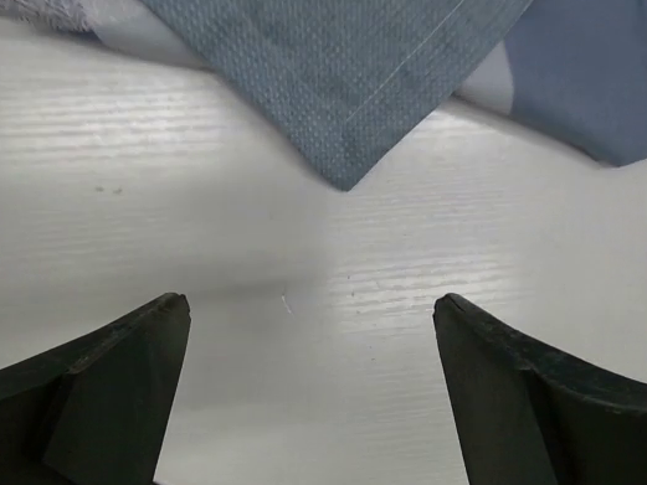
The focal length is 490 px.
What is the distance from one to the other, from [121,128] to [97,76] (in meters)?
0.02

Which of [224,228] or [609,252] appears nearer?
[224,228]

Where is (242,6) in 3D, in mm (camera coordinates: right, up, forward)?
(-31, 91, 188)

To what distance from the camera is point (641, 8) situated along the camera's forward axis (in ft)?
0.72

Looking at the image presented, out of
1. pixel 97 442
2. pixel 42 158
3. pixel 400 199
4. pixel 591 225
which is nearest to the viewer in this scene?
pixel 97 442

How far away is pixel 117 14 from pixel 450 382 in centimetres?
17.4

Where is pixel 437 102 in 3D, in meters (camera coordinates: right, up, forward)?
(0.049, 0.060, 0.208)

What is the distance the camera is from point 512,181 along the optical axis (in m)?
0.23

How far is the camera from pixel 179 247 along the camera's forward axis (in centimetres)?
20.3

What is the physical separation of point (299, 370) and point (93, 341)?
0.427 feet

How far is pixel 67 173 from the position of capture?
189 mm

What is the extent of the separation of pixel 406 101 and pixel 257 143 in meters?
0.07

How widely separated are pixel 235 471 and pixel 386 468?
75 mm

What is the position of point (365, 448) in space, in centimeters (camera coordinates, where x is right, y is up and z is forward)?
(2.1, -10.1, 23.6)

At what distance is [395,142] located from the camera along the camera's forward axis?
0.681 ft

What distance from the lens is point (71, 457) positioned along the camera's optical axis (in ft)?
0.28

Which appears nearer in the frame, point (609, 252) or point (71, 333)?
point (71, 333)

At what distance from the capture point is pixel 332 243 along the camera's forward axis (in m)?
0.21

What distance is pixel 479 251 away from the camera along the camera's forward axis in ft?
0.75

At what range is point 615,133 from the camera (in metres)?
0.23

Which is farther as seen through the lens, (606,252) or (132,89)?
(606,252)

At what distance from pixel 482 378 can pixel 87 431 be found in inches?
3.25

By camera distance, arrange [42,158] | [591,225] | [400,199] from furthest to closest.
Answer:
1. [591,225]
2. [400,199]
3. [42,158]
